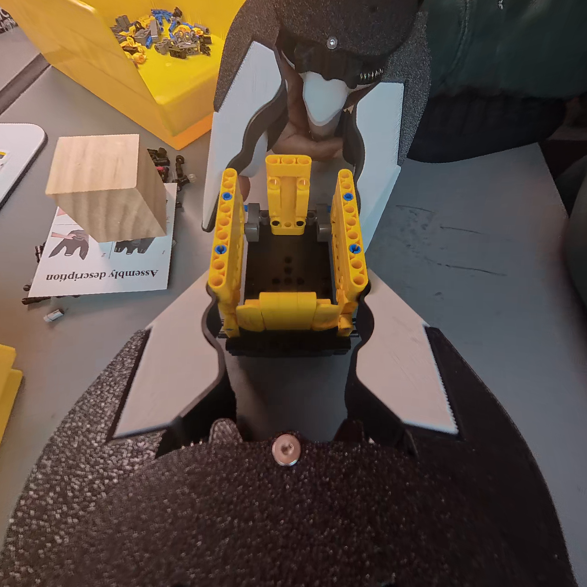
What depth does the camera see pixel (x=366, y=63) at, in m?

0.135

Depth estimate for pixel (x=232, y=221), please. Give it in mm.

118

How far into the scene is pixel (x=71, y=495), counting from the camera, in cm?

4.8

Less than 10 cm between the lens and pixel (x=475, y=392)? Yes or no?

yes

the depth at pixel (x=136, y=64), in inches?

12.3

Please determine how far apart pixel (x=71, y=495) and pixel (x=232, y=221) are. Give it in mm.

102

